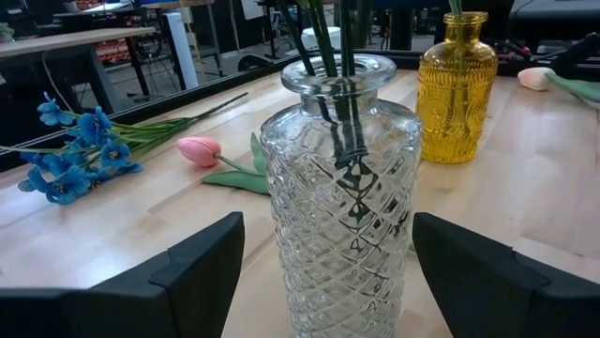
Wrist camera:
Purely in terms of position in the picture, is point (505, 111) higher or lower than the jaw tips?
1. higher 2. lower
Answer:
1
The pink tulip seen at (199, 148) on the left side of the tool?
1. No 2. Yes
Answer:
2
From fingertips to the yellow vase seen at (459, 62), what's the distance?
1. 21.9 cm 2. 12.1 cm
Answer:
1
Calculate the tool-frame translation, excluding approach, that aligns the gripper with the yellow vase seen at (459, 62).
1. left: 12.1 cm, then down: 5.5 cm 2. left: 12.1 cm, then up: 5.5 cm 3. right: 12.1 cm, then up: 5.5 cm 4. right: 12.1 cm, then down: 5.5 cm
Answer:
3
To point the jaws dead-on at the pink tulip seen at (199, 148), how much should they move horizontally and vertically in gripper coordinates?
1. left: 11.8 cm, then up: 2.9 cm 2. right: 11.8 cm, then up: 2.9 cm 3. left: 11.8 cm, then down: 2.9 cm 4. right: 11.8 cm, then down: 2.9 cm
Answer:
3
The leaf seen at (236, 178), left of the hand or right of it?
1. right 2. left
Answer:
2
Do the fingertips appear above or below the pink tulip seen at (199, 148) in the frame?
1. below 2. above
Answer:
1
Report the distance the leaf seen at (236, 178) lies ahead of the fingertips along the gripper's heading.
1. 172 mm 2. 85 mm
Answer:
1
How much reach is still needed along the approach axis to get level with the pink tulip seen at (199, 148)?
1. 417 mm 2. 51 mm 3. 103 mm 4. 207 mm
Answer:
4
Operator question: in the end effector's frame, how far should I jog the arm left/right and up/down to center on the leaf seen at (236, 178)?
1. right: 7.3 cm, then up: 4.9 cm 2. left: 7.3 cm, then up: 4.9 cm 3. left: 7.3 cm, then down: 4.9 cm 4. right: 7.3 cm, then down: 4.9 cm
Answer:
3
